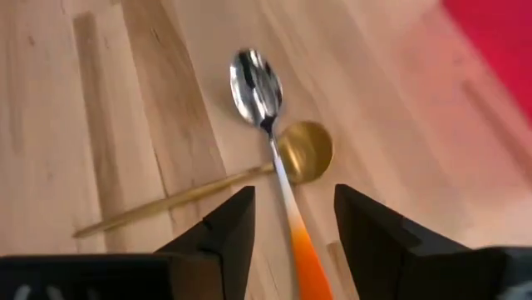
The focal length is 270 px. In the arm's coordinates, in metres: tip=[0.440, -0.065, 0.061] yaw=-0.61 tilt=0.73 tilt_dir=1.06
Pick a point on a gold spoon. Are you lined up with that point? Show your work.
Gold spoon: pixel (307, 152)
Spot straight below the gripper: (297, 217)
Error right in the image ≈ 0.008 m
Error up in the image ≈ 0.041 m
Image right, in the arm's axes = (cos(yaw), sin(yaw)) = (cos(-0.61), sin(-0.61)) = (0.820, -0.573)
Image up, in the arm's axes = (-sin(yaw), cos(yaw)) = (0.573, 0.820)
Move = error right × image right + error up × image up = 0.008 × (0.820, -0.573) + 0.041 × (0.573, 0.820) = (0.030, 0.029) m
Goal = tip + move = (0.440, -0.065) + (0.030, 0.029) = (0.470, -0.036) m
Distance to move = √(0.030² + 0.029²) = 0.042 m
Lined up (within 0.02 m)? 0.042 ≥ 0.02, so no
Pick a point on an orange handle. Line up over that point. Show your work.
Orange handle: pixel (301, 249)
Spot straight below the gripper: (297, 217)
Error right in the image ≈ 0.002 m
Error up in the image ≈ -0.020 m
Image right, in the arm's axes = (cos(yaw), sin(yaw)) = (cos(-0.61), sin(-0.61)) = (0.820, -0.573)
Image up, in the arm's axes = (-sin(yaw), cos(yaw)) = (0.573, 0.820)
Move = error right × image right + error up × image up = 0.002 × (0.820, -0.573) + (-0.020) × (0.573, 0.820) = (-0.010, -0.018) m
Goal = tip + move = (0.440, -0.065) + (-0.010, -0.018) = (0.430, -0.083) m
Distance to move = √((-0.010)² + (-0.018)²) = 0.021 m
Lined up already (within 0.02 m)? 0.021 ≥ 0.02, so no
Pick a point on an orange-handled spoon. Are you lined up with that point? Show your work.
Orange-handled spoon: pixel (265, 92)
Spot straight below the gripper: (297, 217)
Error right in the image ≈ -0.019 m
Error up in the image ≈ 0.082 m
Image right, in the arm's axes = (cos(yaw), sin(yaw)) = (cos(-0.61), sin(-0.61)) = (0.820, -0.573)
Image up, in the arm's axes = (-sin(yaw), cos(yaw)) = (0.573, 0.820)
Move = error right × image right + error up × image up = -0.019 × (0.820, -0.573) + 0.082 × (0.573, 0.820) = (0.031, 0.078) m
Goal = tip + move = (0.440, -0.065) + (0.031, 0.078) = (0.471, 0.013) m
Distance to move = √(0.031² + 0.078²) = 0.084 m
Lined up (within 0.02 m)? 0.084 ≥ 0.02, so no
